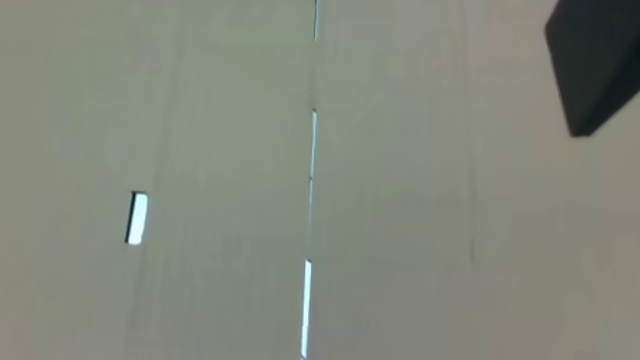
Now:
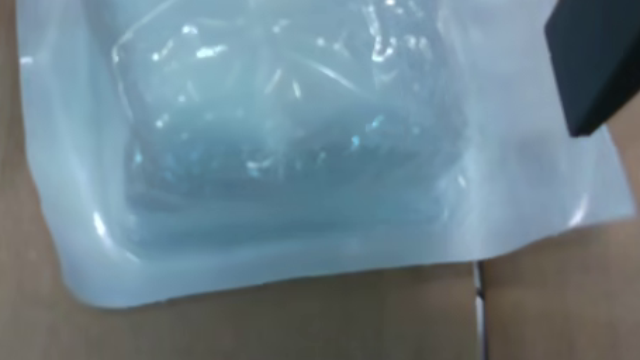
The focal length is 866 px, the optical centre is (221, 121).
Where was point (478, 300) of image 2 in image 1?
out of view
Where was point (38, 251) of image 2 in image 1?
out of view
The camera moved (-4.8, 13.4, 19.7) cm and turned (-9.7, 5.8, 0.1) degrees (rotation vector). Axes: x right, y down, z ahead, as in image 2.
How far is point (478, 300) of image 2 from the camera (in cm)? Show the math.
In image 1: out of view, so can't triangulate
Estimated depth ≈ 13.2 cm
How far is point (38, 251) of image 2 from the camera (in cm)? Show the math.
In image 1: out of view, so can't triangulate
Estimated depth ≈ 13.2 cm
